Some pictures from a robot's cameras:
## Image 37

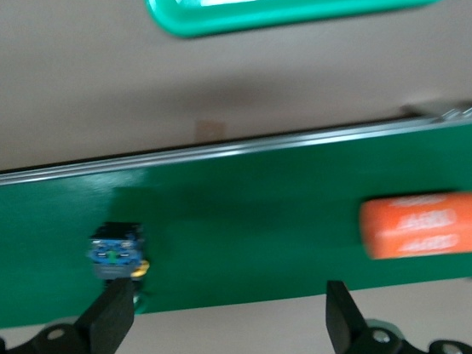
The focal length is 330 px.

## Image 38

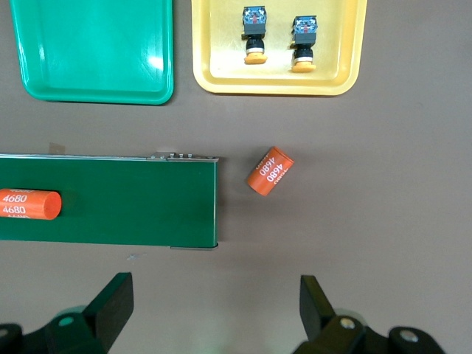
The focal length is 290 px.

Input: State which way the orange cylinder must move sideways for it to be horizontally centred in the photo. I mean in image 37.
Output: Left.
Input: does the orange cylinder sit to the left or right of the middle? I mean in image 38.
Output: Left.
